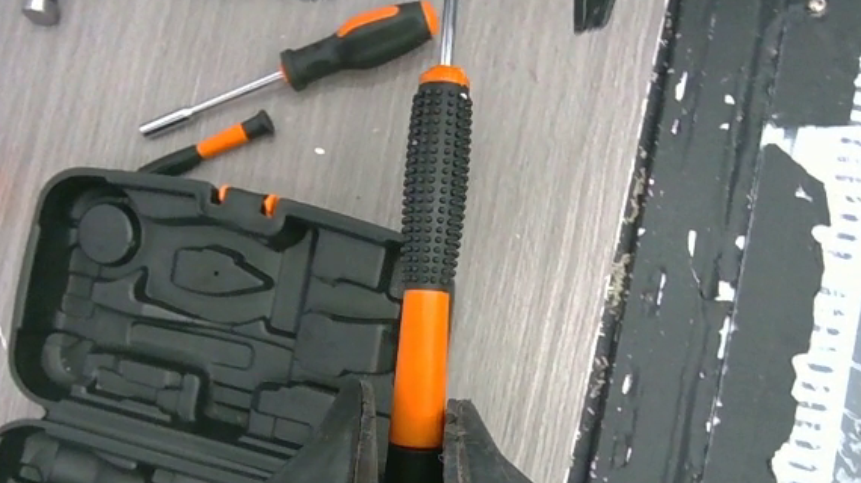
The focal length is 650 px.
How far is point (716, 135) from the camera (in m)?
0.384
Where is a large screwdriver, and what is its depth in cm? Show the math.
Position in the image: (437, 165)
Endpoints: (403, 244), (457, 248)
Size in pixels = √((457 − 403)² + (248 − 244)²) = 54 px
True size ≈ 1.1 cm
Depth = focal length × true size ÷ size in pixels = 650 × 1.1 ÷ 54 = 13.2 cm
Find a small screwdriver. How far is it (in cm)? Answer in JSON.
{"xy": [384, 33], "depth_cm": 38.2}
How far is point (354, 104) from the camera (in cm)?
41.1
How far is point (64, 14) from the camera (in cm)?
44.0
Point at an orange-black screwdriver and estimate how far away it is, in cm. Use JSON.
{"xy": [254, 129], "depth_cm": 40.4}
